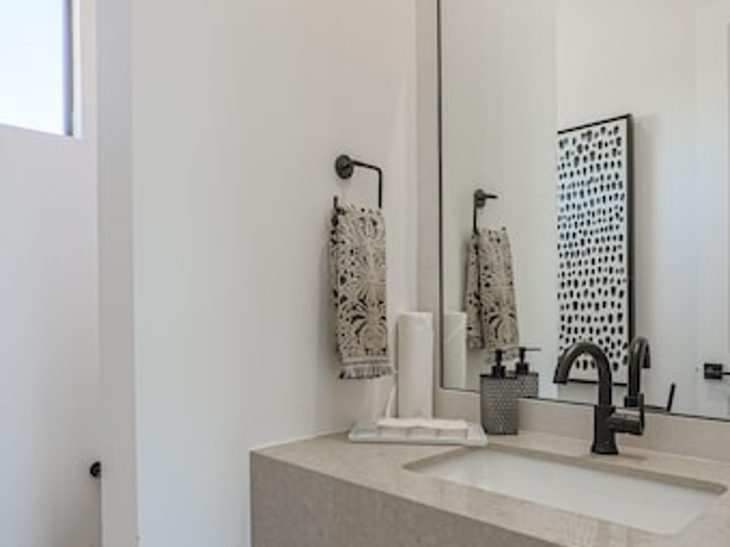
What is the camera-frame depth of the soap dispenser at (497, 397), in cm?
141.9
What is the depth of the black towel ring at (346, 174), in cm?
145.2
